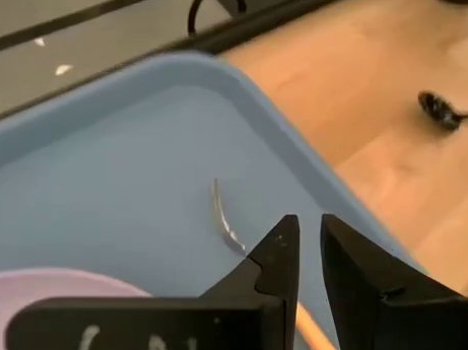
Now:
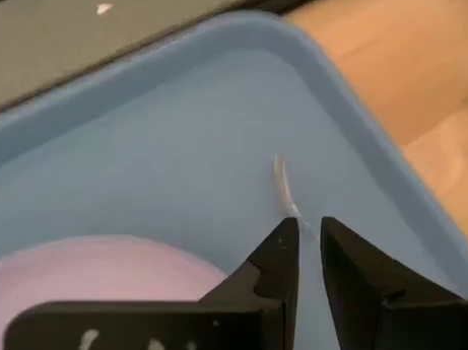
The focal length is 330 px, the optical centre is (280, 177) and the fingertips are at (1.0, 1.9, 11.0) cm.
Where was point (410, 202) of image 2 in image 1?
[345, 216]
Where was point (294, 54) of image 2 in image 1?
[228, 88]
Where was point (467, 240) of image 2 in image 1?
[405, 248]
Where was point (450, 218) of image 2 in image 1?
[385, 228]
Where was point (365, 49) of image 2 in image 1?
[294, 82]
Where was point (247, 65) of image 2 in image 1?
[184, 100]
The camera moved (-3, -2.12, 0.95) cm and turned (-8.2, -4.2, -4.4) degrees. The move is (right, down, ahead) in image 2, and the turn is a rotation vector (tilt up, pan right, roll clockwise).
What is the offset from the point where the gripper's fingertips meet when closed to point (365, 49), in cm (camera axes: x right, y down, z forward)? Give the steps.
In image 1: (294, 82)
Lens distortion: small
Corrected for the turn = (294, 82) rotated by (8.2, 4.2, 4.4) degrees = (329, 30)
Shift in x = 329 - 365 = -36 px
Pixels from centre = 329 - 280 = 49 px
Depth = (focal length * move right - pixels from centre * move ahead) / shift = (330 * (-3) - 49 * 0.95) / (-36) = (-990 - 46.55) / (-36) = -1036.55 / (-36) = 28.8 cm
Right of the camera = (x - centre x) * depth / focal length = (365 - 280) * 28.8 / 330 = 7.4 cm
Down from the camera = (y - centre y) * depth / focal length = (49 - 177) * 28.8 / 330 = -11.2 cm
Offset = (right, down, depth) - fingertips = (7.4, -11.2, 28.8) - (1.0, 1.9, 11.0) = (6.4, -13.1, 17.8) cm
Between the fingers? no
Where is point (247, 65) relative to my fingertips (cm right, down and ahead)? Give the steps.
In image 1: (184, 100)
Lens distortion: small
Corrected for the turn = (184, 100) rotated by (8.2, 4.2, 4.4) degrees = (214, 44)
Shift in x = 214 - 247 = -33 px
Pixels from centre = 214 - 280 = -66 px
Depth = (focal length * move right - pixels from centre * move ahead) / shift = (330 * (-3) - (-66) * 0.95) / (-33) = (-990 - (-62.7)) / (-33) = -927.3 / (-33) = 28.1 cm
Right of the camera = (x - centre x) * depth / focal length = (247 - 280) * 28.1 / 330 = -2.8 cm
Down from the camera = (y - centre y) * depth / focal length = (65 - 177) * 28.1 / 330 = -9.5 cm
Offset = (right, down, depth) - fingertips = (-2.8, -9.5, 28.1) - (1.0, 1.9, 11.0) = (-3.8, -11.4, 17.1) cm
Between the fingers? no
